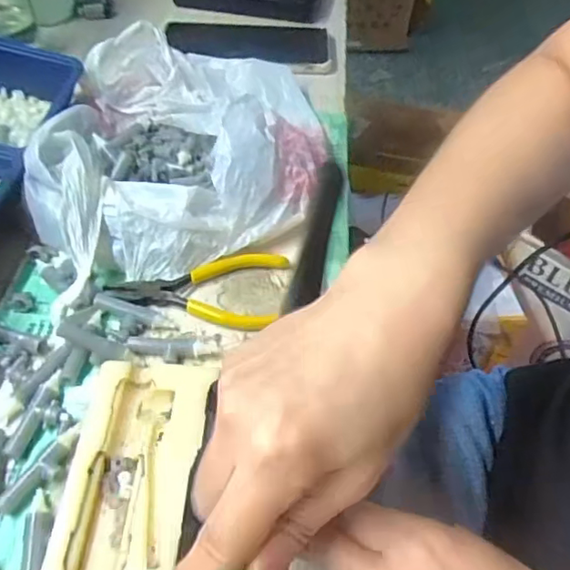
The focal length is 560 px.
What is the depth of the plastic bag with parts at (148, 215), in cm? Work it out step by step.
Edge pixels: (27, 206), (317, 116)
Actual size ~ 21.6 cm
Apparent size = sqrt((317 - 27)**2 + (206 - 116)**2) = 304 px
Distance = focal length * actual size / apparent size = 560 * 21.6 / 304 = 39.8 cm
